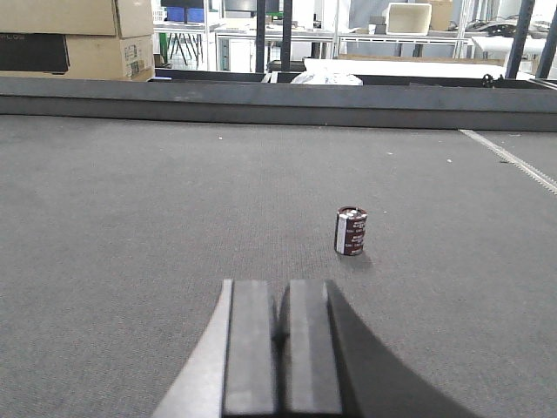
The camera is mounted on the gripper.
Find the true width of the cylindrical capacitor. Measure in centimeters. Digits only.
2.9
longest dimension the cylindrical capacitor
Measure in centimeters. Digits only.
5.1
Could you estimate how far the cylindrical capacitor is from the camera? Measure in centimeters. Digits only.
42.7
